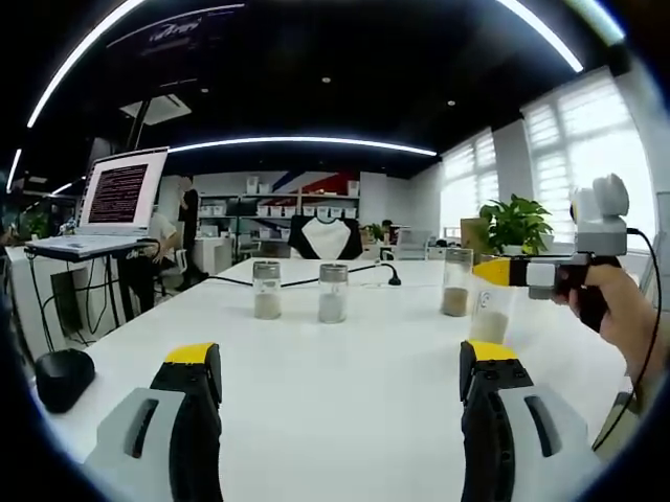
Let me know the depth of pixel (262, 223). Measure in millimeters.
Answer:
Its depth is about 4882 mm.
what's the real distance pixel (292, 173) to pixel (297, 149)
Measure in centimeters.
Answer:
They're about 71 cm apart.
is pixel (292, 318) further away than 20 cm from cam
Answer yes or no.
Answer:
Yes.
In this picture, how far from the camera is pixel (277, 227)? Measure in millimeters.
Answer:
Close to 4908 mm.
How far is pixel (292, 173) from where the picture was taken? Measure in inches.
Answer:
Estimated at 194 in.
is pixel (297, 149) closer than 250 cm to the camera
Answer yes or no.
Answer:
No.
